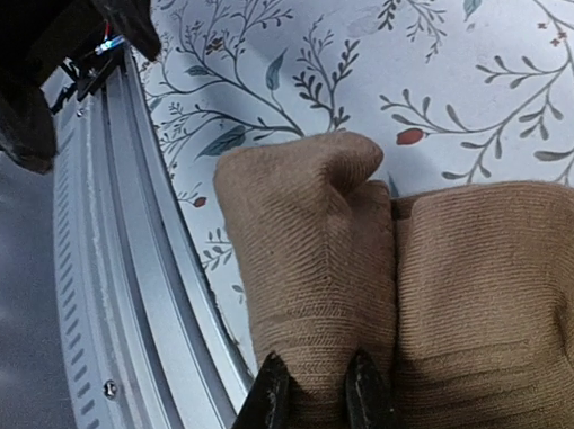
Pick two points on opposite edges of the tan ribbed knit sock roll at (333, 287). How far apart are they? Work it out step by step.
True span ≈ 3.8 cm
Edge pixels: (248, 303), (393, 276)
Span in pixels = √((393 - 248)² + (303 - 276)²) = 147 px
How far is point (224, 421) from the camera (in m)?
0.122
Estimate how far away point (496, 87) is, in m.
0.128
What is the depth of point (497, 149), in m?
0.118
